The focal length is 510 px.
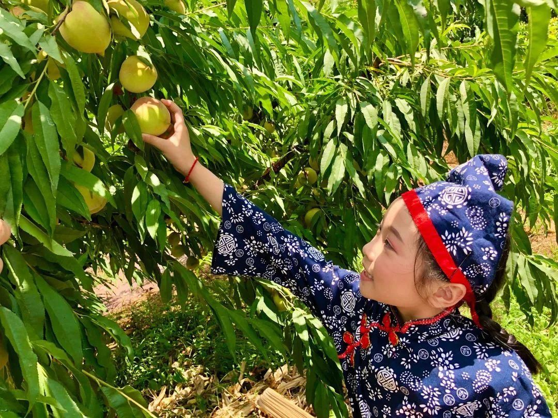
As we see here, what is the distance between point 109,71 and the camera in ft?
3.84

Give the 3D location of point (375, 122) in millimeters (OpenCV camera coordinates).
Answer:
(301, -269, 1584)

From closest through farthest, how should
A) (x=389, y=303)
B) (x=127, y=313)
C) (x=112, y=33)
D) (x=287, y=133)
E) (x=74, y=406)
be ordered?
(x=74, y=406)
(x=112, y=33)
(x=389, y=303)
(x=287, y=133)
(x=127, y=313)

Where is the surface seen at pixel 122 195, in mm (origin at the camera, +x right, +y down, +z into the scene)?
(-424, -37, 1379)

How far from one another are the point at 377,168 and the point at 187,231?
0.66m

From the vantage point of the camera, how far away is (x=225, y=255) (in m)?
1.47

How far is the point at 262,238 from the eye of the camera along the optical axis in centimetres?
148

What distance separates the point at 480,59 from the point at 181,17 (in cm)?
113

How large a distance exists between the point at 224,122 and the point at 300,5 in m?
0.74

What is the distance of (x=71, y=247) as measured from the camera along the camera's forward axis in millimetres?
1361

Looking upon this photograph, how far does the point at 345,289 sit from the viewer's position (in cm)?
147

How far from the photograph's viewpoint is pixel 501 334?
1231 mm

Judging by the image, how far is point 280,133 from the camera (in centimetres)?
276

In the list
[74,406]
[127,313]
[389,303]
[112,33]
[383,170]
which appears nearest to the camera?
[74,406]

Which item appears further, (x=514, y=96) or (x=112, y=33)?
(x=514, y=96)

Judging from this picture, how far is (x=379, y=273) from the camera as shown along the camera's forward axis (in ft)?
3.94

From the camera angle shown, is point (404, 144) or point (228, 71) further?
point (404, 144)

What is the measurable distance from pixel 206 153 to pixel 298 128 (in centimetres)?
50

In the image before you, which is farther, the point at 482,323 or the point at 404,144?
the point at 404,144

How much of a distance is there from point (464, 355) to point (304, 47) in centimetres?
93

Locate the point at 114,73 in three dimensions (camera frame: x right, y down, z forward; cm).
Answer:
(-37, -31, 114)

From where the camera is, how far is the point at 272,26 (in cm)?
168

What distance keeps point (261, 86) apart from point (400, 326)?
2.75 feet
